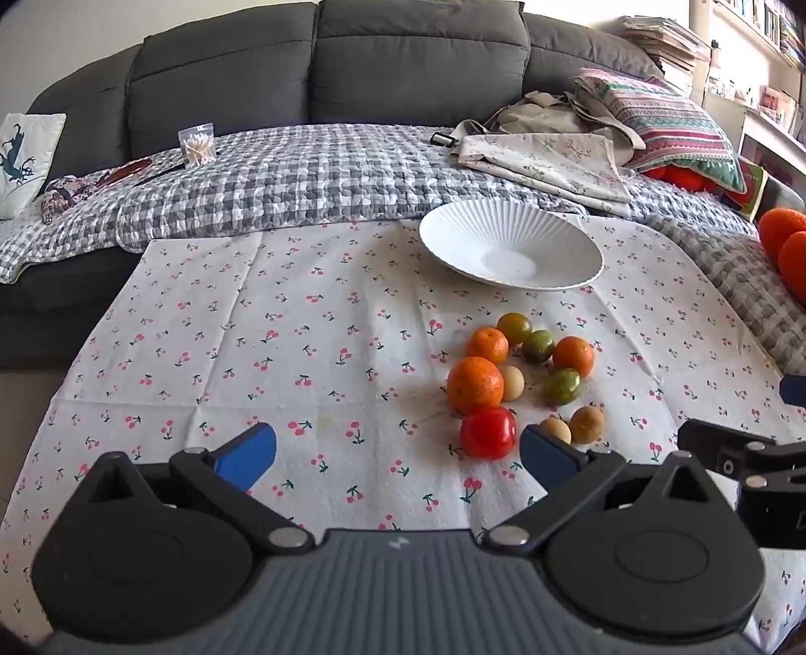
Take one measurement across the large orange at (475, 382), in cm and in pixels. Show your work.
Real size ≈ 4.1 cm
Opposite edges: (446, 391), (501, 375)
Size in pixels = √((501 − 446)² + (391 − 375)²) = 57 px
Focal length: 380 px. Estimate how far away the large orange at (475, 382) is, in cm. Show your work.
Depth = focal length × real size / size in pixels = 380 × 4.1 / 57 = 27.3 cm
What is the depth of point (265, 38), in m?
0.743
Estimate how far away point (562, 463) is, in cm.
10.1
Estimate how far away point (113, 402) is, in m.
0.267
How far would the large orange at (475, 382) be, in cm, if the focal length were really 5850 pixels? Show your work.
Depth = focal length × real size / size in pixels = 5850 × 4.1 / 57 = 420.8 cm
